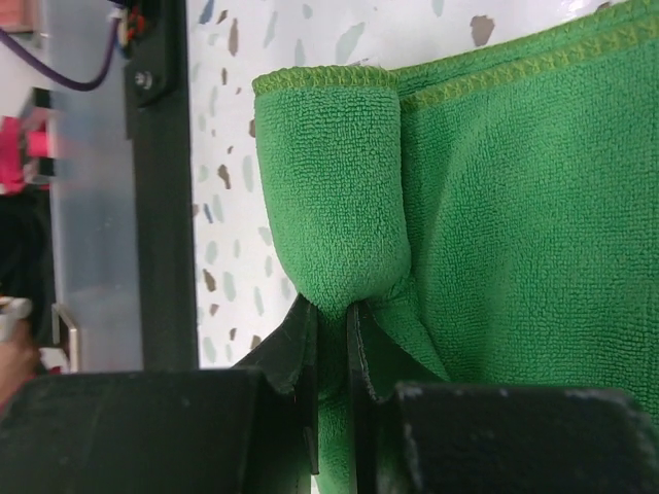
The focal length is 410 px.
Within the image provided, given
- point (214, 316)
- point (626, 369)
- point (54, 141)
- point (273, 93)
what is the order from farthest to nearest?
1. point (54, 141)
2. point (214, 316)
3. point (273, 93)
4. point (626, 369)

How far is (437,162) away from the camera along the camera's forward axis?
0.132 m

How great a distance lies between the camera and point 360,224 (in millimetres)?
120

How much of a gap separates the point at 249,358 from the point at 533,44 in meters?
0.111

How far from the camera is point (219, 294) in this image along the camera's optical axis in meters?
0.268

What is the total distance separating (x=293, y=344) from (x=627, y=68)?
0.335 feet

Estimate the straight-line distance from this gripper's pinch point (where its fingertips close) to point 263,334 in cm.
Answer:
9.7

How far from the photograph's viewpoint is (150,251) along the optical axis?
0.347 m

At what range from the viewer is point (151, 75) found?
0.309 meters

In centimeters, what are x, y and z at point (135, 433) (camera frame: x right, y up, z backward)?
(-1.6, -1.4, -3.1)

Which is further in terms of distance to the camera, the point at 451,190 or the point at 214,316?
the point at 214,316

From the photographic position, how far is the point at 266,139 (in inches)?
4.85

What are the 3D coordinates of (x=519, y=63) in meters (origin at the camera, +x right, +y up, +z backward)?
(0.051, 0.053, -0.112)

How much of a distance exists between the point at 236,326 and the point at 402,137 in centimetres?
16.9

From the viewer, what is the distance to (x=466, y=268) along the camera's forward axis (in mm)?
126

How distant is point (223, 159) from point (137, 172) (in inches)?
6.06

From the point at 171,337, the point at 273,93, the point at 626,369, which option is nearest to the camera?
the point at 626,369

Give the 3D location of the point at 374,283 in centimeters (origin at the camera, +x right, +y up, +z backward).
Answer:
(1.1, -0.9, -12.5)

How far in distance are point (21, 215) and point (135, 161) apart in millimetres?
763

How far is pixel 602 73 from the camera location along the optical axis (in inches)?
3.87

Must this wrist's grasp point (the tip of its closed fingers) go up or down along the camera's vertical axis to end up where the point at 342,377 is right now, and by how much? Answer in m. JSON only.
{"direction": "down", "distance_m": 0.019}

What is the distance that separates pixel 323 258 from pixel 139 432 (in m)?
0.091

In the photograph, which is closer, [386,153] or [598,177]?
[598,177]

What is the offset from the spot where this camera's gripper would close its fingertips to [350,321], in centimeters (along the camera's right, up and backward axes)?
(0.5, -0.1, 3.7)

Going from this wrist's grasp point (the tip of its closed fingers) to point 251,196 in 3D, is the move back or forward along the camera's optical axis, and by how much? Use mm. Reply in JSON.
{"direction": "forward", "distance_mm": 82}

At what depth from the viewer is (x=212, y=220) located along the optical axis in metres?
0.270

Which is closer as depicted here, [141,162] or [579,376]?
[579,376]
